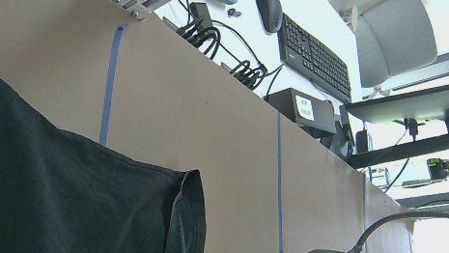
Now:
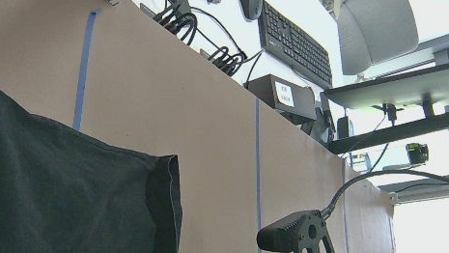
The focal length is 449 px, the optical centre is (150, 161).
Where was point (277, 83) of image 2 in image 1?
[298, 97]
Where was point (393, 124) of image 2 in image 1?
[414, 138]
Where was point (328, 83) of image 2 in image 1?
[347, 96]
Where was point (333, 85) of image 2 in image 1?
[352, 98]
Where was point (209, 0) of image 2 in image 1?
[229, 13]
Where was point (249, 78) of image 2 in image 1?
[269, 91]
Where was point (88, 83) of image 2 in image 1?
[114, 98]
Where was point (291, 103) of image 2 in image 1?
[311, 117]
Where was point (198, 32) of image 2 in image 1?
[221, 46]
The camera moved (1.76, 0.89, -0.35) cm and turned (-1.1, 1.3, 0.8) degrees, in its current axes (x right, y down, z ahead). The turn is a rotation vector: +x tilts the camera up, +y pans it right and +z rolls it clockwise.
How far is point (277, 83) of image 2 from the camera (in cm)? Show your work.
Match in image 1: (298, 97)
Lens distortion: small
Without the rotation = (298, 97) rotated by (1.1, -1.3, -0.8) degrees = (286, 87)
Parallax in x = 286 - 277 = 9 px, too small to triangulate
Estimated depth ~ 102.4 cm
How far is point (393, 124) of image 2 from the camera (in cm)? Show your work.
Match in image 1: (414, 138)
Lens distortion: small
Without the rotation = (414, 138) rotated by (1.1, -1.3, -0.8) degrees = (400, 126)
Parallax in x = 400 - 393 = 7 px, too small to triangulate
Estimated depth ~ 121.7 cm
